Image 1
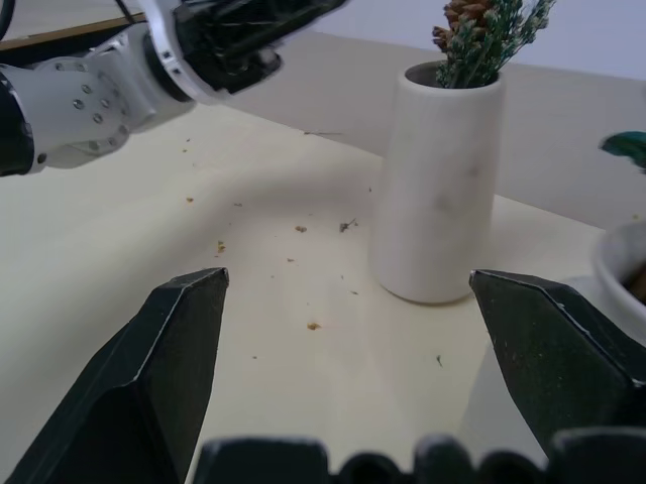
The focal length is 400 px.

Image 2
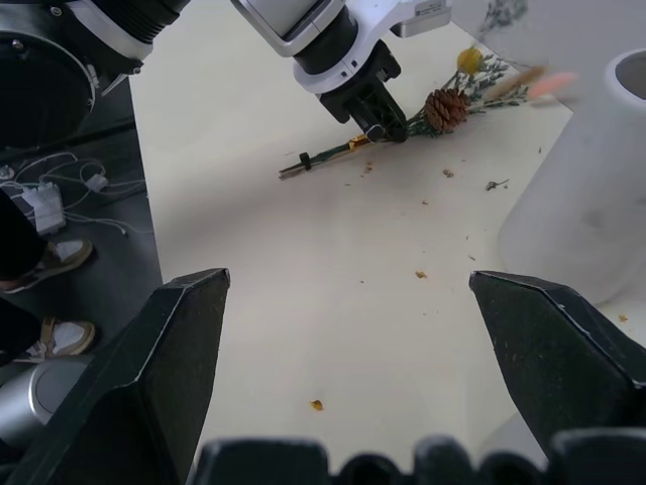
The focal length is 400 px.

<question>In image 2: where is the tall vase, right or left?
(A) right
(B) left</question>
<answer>A</answer>
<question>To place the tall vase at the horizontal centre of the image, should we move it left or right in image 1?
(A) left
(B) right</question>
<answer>A</answer>
